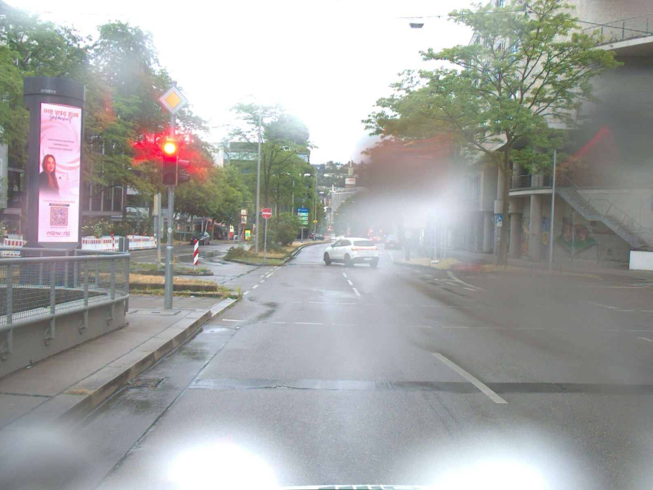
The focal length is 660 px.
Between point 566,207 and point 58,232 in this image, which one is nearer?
point 58,232

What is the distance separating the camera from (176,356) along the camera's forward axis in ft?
29.3

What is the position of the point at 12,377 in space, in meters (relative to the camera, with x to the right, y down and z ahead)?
(-3.05, 1.23, 6.46)

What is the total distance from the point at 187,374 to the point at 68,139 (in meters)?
11.0

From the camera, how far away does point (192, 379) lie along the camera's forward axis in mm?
7424

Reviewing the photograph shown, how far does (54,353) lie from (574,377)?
6.05 m

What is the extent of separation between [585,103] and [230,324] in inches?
1444

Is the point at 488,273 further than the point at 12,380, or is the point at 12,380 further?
the point at 488,273

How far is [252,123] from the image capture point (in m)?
46.1

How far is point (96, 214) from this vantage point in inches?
2702

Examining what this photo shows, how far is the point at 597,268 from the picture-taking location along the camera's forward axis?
36.4 metres

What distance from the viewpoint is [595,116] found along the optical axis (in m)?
40.9

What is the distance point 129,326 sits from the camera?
1009 cm

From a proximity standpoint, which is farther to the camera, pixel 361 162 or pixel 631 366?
pixel 361 162

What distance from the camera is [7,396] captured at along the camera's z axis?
231 inches

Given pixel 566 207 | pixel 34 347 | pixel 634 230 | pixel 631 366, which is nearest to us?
pixel 34 347

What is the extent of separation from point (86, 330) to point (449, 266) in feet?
101

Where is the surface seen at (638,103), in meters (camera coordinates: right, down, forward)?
(19.62, -8.49, 41.04)

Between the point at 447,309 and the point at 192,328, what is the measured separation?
7108mm

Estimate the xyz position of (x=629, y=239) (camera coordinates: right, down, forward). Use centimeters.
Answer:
(1818, -34, 3922)

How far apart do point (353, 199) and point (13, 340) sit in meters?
36.1

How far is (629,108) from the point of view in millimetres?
41711

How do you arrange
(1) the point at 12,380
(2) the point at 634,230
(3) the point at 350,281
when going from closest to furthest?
1. (1) the point at 12,380
2. (3) the point at 350,281
3. (2) the point at 634,230
